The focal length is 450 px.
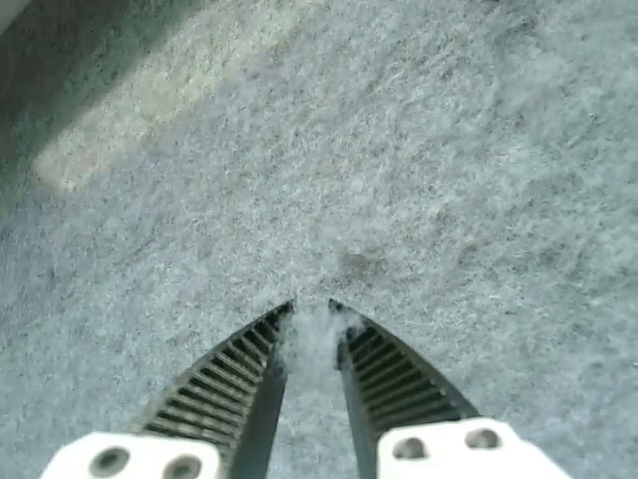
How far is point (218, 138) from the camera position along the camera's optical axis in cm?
25.6

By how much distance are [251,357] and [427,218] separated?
110 mm

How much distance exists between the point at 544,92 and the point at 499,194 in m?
0.044

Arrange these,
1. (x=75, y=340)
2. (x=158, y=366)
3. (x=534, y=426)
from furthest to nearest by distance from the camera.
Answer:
(x=75, y=340)
(x=158, y=366)
(x=534, y=426)

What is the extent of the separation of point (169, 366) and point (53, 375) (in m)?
0.099

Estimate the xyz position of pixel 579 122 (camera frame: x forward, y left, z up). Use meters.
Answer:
(0.170, -0.098, 0.044)

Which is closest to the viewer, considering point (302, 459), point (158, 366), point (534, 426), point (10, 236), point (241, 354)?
point (241, 354)

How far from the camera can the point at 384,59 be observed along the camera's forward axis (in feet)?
0.706

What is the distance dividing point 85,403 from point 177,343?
0.252 feet

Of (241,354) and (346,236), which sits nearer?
(241,354)

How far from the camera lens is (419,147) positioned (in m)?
0.198

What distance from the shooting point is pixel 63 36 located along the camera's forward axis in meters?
0.357

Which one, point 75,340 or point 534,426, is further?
point 75,340

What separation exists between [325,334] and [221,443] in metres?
0.046

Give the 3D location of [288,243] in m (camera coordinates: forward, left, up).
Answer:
(0.219, 0.015, -0.002)

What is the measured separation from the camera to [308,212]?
217 mm

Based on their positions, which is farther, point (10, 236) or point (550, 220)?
point (10, 236)

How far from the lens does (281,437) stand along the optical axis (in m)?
0.198

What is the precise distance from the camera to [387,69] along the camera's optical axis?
213 mm

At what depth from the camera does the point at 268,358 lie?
0.106m

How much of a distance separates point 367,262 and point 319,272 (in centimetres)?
2.4

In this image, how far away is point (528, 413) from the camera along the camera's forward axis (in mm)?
156

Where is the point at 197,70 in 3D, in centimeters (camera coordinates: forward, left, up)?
(27.6, 7.4, 10.4)
